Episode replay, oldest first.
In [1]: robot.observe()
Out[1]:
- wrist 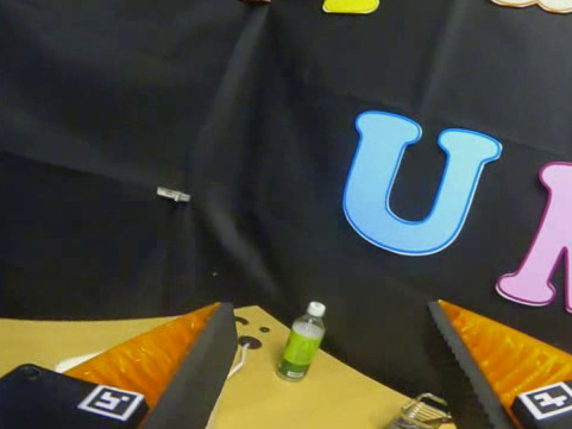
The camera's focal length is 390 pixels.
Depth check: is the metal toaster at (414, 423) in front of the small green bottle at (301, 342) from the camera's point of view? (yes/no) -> yes
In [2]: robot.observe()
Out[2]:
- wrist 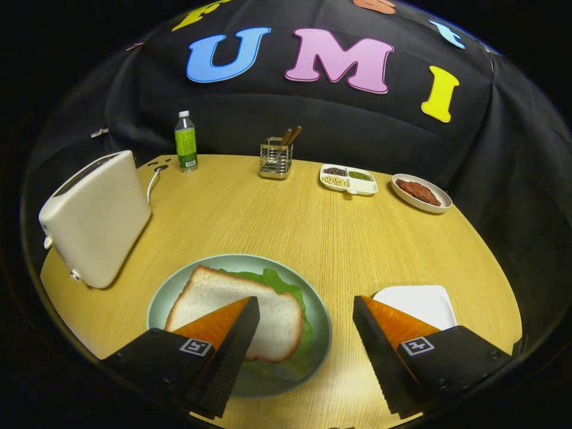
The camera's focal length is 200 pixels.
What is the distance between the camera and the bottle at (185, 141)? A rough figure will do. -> 480mm
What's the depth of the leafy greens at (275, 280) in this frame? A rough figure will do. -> 218mm
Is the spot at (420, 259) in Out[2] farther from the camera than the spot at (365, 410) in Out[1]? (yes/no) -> no
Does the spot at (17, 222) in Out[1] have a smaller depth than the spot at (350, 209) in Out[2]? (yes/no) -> no
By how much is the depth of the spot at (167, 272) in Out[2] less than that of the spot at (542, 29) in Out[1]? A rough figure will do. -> 327mm
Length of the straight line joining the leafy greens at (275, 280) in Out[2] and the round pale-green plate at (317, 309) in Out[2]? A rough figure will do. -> 64mm
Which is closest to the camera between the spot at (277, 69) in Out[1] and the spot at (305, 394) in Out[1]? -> the spot at (305, 394) in Out[1]
